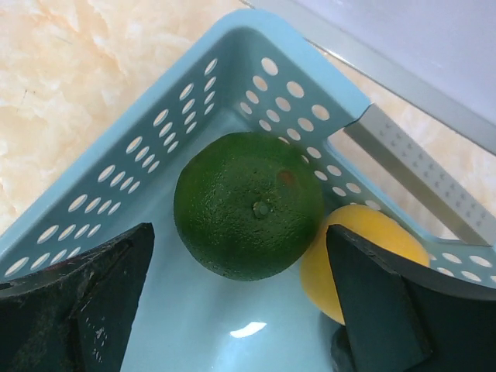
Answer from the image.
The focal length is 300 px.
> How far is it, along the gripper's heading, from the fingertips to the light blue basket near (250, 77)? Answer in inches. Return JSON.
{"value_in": 2.0}
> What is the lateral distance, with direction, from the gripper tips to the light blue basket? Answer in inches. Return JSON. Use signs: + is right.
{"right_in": 0.2}
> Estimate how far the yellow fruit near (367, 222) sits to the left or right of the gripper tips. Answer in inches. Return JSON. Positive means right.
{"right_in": 2.5}
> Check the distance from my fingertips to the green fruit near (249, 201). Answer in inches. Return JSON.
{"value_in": 0.9}
